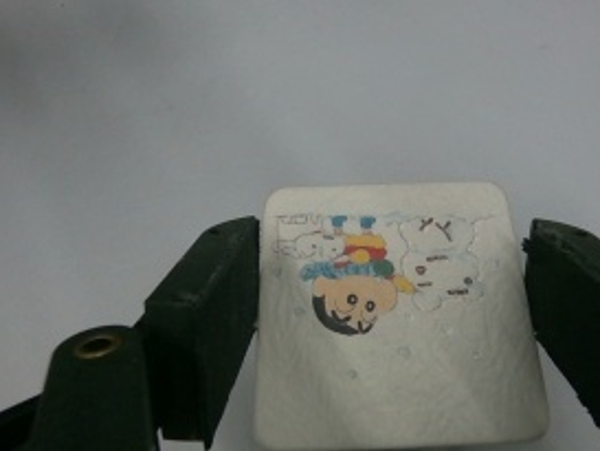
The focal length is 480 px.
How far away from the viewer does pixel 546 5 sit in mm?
181

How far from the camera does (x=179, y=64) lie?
0.628ft

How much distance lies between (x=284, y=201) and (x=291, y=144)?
7.0 cm

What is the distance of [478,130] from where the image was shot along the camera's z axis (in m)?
0.15

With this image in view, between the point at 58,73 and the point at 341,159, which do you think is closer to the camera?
the point at 341,159

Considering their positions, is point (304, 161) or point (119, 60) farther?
point (119, 60)

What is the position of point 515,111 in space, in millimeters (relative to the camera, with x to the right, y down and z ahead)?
(74, -39, 156)

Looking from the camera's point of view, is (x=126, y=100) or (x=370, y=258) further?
(x=126, y=100)

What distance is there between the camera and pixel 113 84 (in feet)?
0.62

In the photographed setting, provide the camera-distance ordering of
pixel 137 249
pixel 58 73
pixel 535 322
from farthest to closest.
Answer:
1. pixel 58 73
2. pixel 137 249
3. pixel 535 322

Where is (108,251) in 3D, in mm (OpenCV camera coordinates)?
(-57, 8, 150)

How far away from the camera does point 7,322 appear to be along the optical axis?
0.470ft

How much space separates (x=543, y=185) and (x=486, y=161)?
0.062 ft

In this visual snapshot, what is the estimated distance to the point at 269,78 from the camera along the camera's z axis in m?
0.18

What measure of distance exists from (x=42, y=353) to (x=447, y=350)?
0.360 ft

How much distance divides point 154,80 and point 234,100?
35 mm

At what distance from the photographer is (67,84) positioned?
0.637 ft

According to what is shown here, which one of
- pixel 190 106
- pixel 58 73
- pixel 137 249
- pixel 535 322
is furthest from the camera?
pixel 58 73

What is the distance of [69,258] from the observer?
15.1 centimetres

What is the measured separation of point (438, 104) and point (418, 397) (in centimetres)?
11.3

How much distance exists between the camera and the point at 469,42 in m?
0.18

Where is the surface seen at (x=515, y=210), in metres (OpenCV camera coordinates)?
(0.064, -0.005, 0.136)
